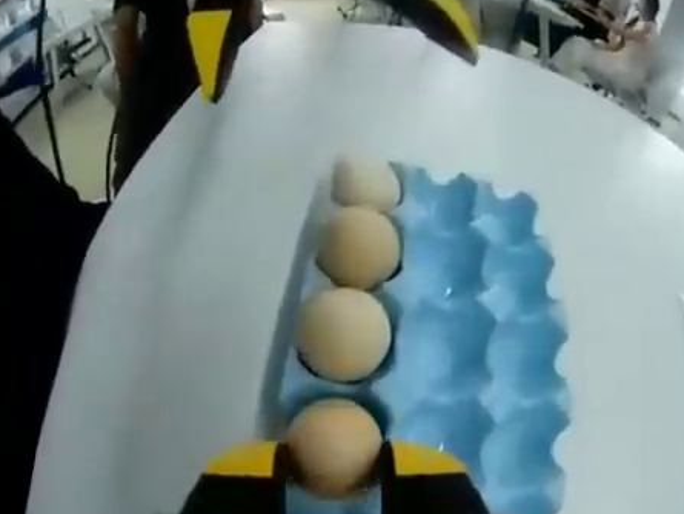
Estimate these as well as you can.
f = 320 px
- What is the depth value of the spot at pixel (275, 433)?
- 5.8 inches
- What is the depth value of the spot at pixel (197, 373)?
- 6.4 inches
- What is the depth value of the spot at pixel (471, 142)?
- 10.8 inches
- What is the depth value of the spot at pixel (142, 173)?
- 9.9 inches
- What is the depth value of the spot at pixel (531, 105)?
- 13.2 inches
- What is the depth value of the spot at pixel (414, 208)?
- 7.0 inches
